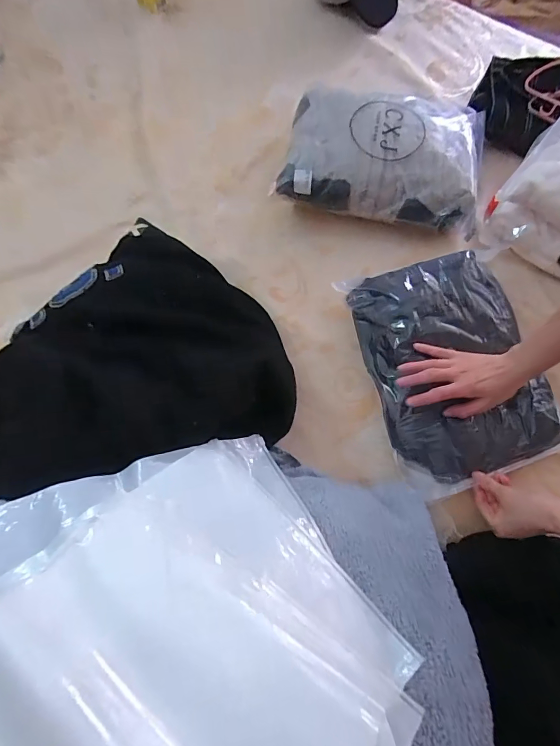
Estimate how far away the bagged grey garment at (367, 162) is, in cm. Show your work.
Edges: (289, 141), (479, 172)
Actual size ≈ 34.9 cm
Apparent size = sqrt((479 - 289)^2 + (172 - 141)^2) = 193 px
Focal length ≈ 390 px
Depth = focal length * actual size / apparent size = 390 * 34.9 / 193 = 70.5 cm
